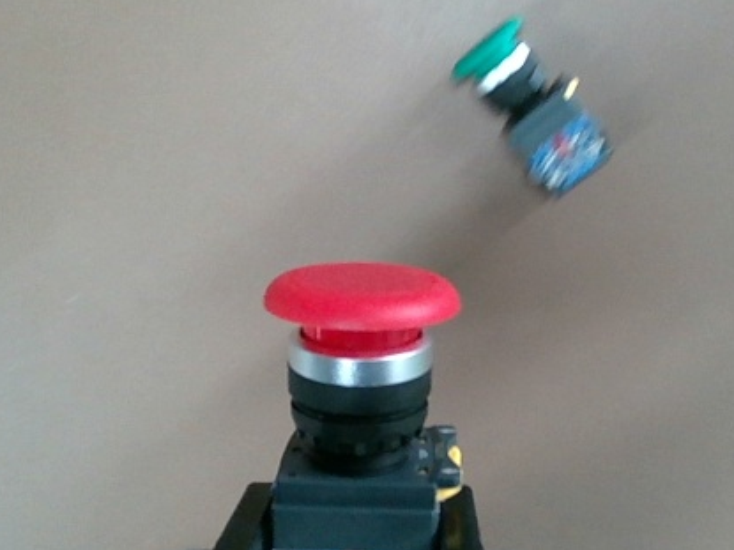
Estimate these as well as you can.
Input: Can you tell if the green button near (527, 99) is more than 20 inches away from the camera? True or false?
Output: false
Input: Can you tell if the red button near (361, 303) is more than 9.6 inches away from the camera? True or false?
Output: false
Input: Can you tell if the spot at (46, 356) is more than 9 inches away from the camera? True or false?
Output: true
